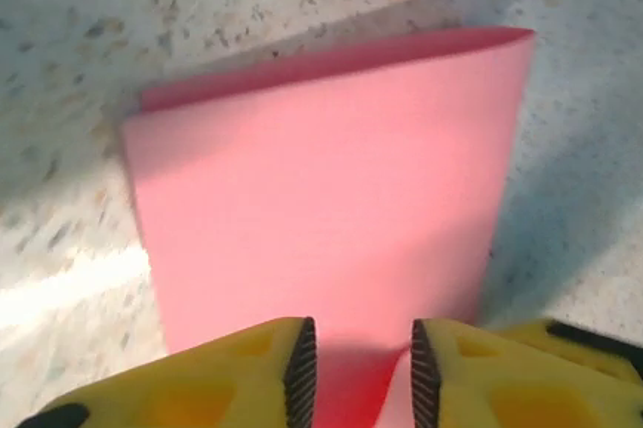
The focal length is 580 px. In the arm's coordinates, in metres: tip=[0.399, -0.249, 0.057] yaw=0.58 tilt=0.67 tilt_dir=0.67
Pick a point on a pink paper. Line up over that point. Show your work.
Pink paper: pixel (320, 185)
Going straight down, the gripper lands at: (236, 224)
Gap right in the picture ≈ 0.022 m
Gap up in the picture ≈ 0.004 m
Picture right, in the arm's axes = (cos(yaw), sin(yaw)) = (cos(0.58), sin(0.58)) = (0.836, 0.548)
Picture up, in the arm's axes = (-sin(yaw), cos(yaw)) = (-0.548, 0.836)
Move = gap right * picture right + gap up * picture up = 0.022 * (0.836, 0.548) + 0.004 * (-0.548, 0.836) = (0.016, 0.015) m
Target = tip + move = (0.399, -0.249) + (0.016, 0.015) = (0.415, -0.234) m
Distance to move = sqrt(0.016^2 + 0.015^2) = 0.022 m
Lined up already (within 0.02 m)? 0.022 >= 0.02, so no
